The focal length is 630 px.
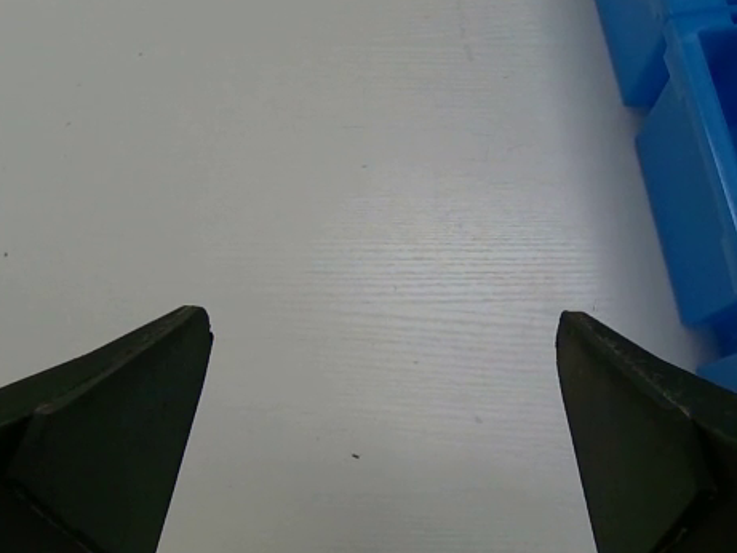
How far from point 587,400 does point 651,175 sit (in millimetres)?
303

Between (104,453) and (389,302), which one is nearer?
(104,453)

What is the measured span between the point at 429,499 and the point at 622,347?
0.884 feet

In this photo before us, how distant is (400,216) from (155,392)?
29.4 cm

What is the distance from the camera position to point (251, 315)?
1.303ft

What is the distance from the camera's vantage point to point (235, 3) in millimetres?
462

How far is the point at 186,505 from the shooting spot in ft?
1.217

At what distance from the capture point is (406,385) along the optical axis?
1.234 feet

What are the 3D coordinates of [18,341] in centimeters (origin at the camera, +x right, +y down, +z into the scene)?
(-22.1, 4.1, 40.8)

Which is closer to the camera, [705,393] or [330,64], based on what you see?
[705,393]

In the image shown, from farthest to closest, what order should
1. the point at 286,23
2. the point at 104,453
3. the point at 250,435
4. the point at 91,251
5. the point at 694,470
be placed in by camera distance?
the point at 286,23 → the point at 91,251 → the point at 250,435 → the point at 104,453 → the point at 694,470

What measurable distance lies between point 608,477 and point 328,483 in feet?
0.907

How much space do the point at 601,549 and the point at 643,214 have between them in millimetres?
317

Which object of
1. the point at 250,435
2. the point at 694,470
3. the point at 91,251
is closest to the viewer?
the point at 694,470

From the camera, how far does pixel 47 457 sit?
0.291 feet

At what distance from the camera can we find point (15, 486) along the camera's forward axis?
8.2cm

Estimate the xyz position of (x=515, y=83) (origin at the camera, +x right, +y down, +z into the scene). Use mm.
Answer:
(102, -133, 423)

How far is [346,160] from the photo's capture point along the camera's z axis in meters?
0.419

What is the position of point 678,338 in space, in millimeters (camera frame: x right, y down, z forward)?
(186, 37, 367)

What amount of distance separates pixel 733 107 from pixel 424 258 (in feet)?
0.719

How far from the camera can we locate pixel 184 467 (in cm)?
37.7

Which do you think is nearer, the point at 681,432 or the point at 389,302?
the point at 681,432

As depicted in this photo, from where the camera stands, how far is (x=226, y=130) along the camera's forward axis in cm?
43.4
